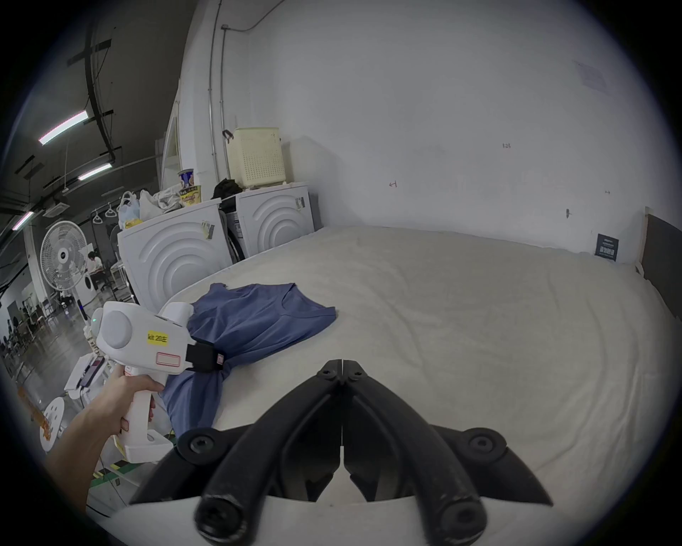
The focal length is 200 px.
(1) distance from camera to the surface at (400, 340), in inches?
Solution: 12.8 inches
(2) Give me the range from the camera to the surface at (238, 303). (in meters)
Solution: 0.506 meters
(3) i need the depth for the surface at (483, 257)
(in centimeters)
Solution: 58.2 centimeters
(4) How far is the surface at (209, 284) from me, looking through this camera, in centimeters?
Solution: 67.7 centimeters
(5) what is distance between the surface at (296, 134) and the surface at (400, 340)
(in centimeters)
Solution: 166.2 centimeters
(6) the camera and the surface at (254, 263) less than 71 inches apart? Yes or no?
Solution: Yes
